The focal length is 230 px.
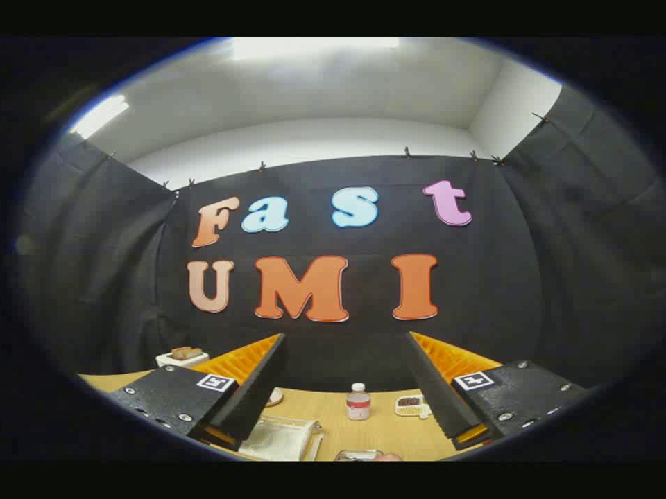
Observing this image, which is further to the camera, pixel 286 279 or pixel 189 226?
pixel 189 226

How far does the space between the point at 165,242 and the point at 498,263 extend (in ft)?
4.59

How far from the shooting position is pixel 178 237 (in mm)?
892

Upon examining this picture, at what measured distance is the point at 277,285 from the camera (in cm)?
73.2

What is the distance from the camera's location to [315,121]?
4.623 feet

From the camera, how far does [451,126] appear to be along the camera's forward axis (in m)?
1.44

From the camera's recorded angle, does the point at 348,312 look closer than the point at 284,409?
No

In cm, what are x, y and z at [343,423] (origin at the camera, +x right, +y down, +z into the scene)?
(1.8, 45.3, 36.8)

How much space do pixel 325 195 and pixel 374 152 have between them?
2.426 feet

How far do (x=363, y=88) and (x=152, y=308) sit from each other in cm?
191.7

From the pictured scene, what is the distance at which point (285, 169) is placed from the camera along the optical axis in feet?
2.89

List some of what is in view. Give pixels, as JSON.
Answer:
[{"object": "white cap", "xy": [359, 387]}, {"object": "clear rack-like tray", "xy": [282, 438]}, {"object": "wooden table", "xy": [334, 430]}]

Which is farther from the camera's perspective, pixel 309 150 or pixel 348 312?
pixel 309 150

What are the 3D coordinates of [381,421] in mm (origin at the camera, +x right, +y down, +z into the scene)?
(106, 451, 365)

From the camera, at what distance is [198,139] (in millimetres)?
1387

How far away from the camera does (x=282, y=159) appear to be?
1.27m

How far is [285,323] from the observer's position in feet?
2.27

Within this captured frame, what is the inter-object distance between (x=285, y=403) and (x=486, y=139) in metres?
2.11
